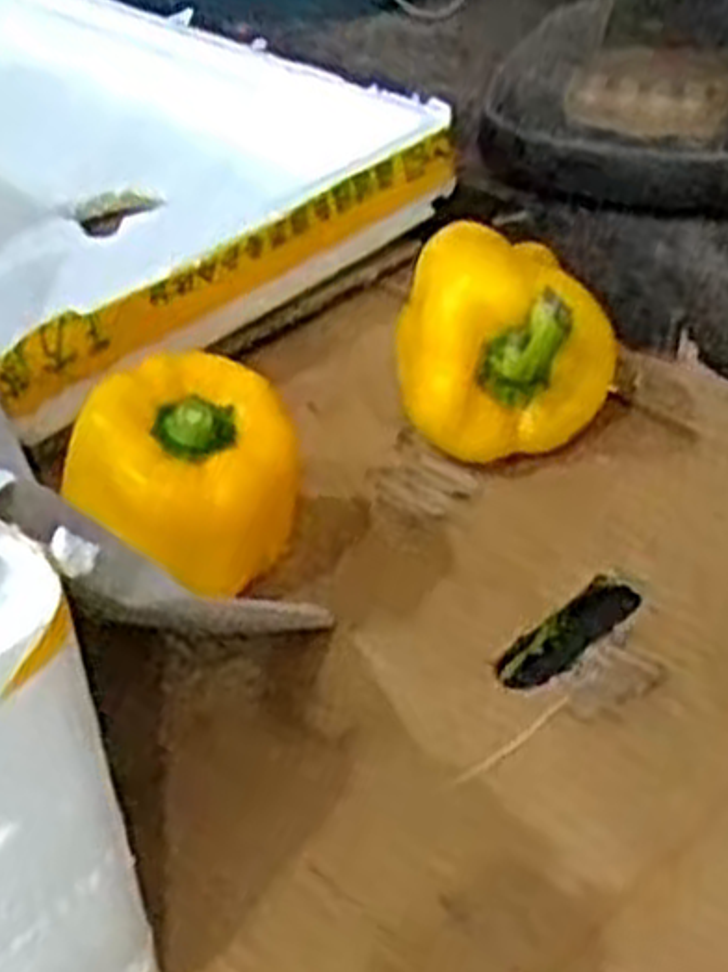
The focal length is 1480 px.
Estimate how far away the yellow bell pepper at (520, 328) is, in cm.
62.9
